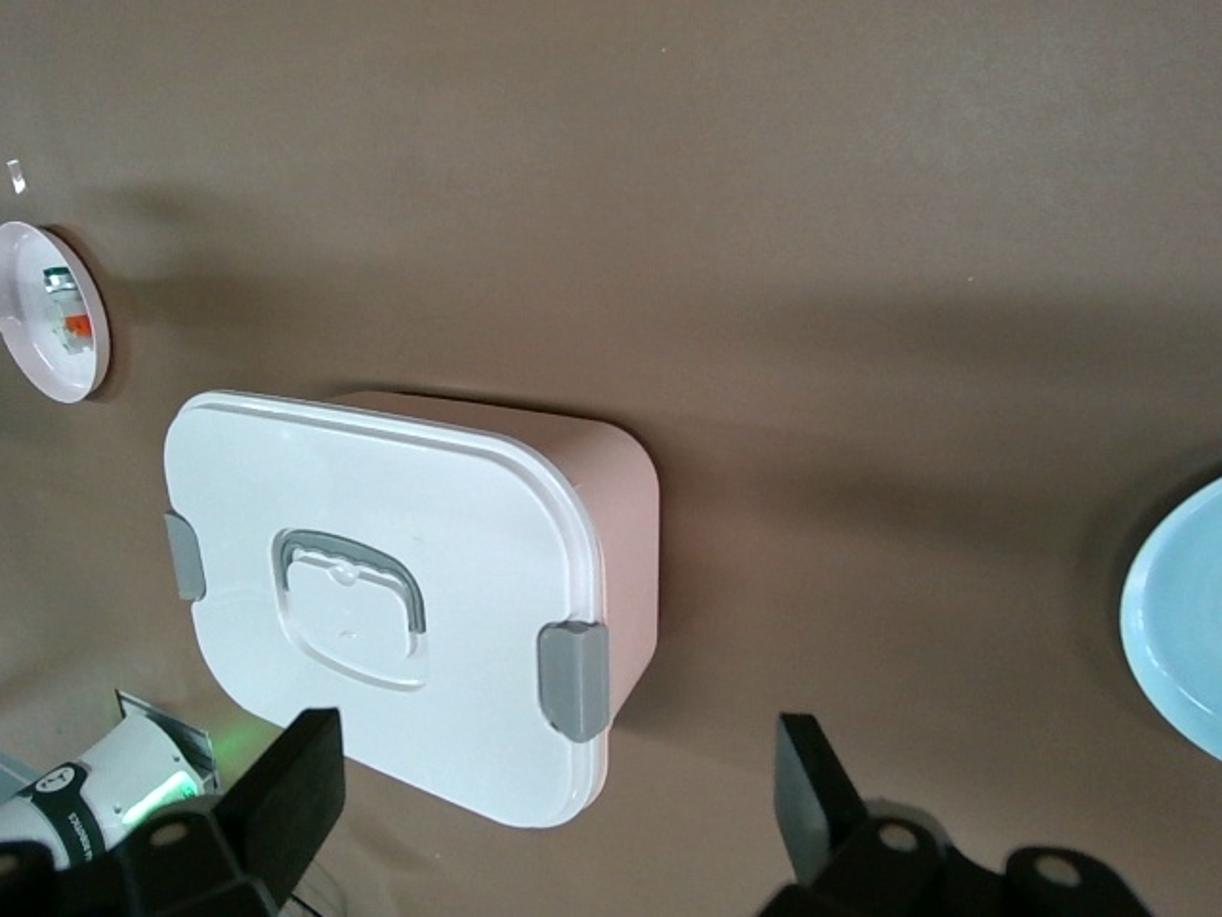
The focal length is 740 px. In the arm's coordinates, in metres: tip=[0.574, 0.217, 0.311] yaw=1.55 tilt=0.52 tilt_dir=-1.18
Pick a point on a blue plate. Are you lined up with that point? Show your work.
Blue plate: at (1173, 587)
Where the gripper would land: (843, 412)
Offset right in the image: about 0.172 m
Offset up in the image: about -0.070 m
Image right, in the arm's axes = (cos(yaw), sin(yaw)) = (cos(1.55), sin(1.55)) = (0.021, 1.000)
Image up, in the arm's axes = (-sin(yaw), cos(yaw)) = (-1.000, 0.021)
Move = offset right * image right + offset up * image up = 0.172 * (0.021, 1.000) + (-0.070) * (-1.000, 0.021) = (0.074, 0.171) m
New position = tip + move = (0.574, 0.217) + (0.074, 0.171) = (0.648, 0.388) m
Distance to move = sqrt(0.074^2 + 0.171^2) = 0.186 m
Lined up (within 0.02 m)? 0.186 >= 0.02, so no
